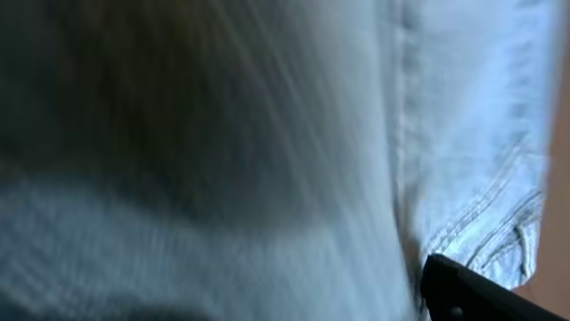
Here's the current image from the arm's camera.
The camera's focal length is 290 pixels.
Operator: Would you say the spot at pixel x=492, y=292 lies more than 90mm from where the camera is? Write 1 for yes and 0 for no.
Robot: 0
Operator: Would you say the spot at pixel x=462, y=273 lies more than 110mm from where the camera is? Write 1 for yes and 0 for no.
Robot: 0
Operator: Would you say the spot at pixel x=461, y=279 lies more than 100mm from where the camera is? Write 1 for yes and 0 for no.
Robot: 0
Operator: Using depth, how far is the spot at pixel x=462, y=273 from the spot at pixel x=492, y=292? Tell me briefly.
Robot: Looks like 10mm.
